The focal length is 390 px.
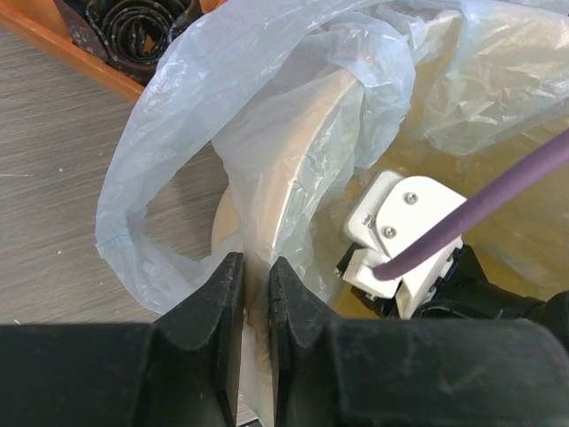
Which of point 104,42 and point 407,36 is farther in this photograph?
point 104,42

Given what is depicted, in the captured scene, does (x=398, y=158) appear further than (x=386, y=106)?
Yes

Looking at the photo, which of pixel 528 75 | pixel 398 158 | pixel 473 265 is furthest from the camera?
pixel 398 158

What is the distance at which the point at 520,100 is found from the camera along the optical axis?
18.9 cm

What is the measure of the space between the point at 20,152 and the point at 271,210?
0.297 meters

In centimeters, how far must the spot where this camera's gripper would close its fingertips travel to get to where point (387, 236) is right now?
6.7

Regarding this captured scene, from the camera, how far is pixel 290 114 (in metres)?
0.147

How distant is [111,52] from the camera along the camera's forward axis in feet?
0.930

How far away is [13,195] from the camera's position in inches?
12.52

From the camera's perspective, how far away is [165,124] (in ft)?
0.518

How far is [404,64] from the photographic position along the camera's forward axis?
0.498 ft

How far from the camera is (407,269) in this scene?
6.33 inches

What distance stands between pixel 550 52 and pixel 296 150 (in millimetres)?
127

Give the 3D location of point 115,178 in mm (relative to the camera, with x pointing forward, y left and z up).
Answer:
(165, 75, 16)

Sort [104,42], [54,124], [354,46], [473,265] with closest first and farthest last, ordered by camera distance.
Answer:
1. [354,46]
2. [473,265]
3. [104,42]
4. [54,124]

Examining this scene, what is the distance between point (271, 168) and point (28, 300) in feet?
0.987

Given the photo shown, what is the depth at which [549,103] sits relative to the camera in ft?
0.614

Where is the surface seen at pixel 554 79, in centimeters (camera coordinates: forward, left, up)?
(17.9, -12.1, 6.0)

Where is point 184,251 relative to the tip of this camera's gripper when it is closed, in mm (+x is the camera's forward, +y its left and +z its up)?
(213, 84, -17)

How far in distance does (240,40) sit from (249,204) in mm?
66

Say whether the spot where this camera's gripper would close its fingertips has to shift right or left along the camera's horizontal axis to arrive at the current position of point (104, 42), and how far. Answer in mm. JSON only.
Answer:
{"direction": "left", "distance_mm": 123}

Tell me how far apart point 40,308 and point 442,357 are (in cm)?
37.8

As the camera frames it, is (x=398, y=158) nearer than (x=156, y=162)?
No

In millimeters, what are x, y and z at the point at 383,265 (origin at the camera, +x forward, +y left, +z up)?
(172, -43, -23)

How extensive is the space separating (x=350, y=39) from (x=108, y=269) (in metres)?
0.293

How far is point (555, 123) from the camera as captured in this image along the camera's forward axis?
0.654 feet

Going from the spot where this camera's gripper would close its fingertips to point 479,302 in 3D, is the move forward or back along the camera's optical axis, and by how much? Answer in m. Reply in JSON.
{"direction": "forward", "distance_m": 0.059}
